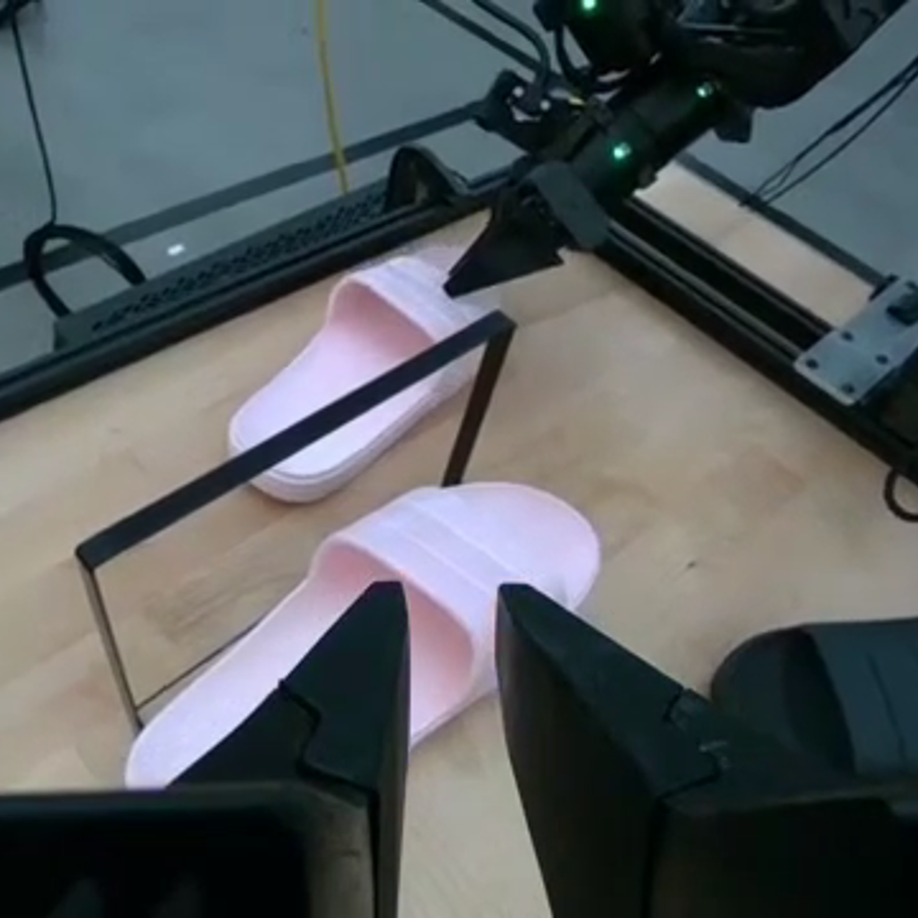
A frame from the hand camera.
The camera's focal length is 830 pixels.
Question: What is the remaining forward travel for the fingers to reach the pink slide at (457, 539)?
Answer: 0.243 m

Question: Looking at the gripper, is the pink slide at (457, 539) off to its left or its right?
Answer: right

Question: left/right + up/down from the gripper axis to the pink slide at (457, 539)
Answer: 0.026 m right / 0.102 m down

